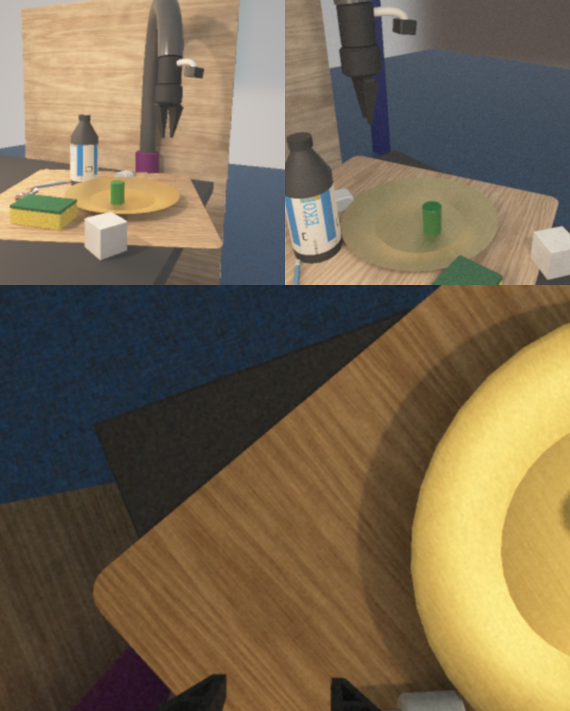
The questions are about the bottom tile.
The fingertips would draw even with the plate after a forward move of 11.4cm.
With respect to the gripper tips, the lateral displacement of the plate is 14.1cm to the right.
To bring the jaws onto the plate vertically in the wrist view, the gripper should travel 2.9cm up.
